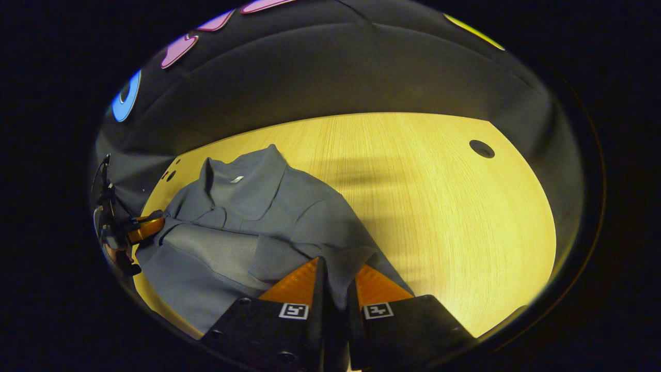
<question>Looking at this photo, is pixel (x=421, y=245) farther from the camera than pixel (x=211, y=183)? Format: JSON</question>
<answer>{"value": false}</answer>
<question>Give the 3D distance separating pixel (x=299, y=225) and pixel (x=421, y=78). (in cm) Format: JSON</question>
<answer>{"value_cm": 33.5}</answer>
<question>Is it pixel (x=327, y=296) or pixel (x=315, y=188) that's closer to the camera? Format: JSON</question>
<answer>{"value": "pixel (x=327, y=296)"}</answer>
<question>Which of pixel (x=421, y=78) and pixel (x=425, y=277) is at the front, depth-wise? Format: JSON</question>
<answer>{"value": "pixel (x=425, y=277)"}</answer>
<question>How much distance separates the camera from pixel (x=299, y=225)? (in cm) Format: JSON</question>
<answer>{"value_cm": 17.4}</answer>
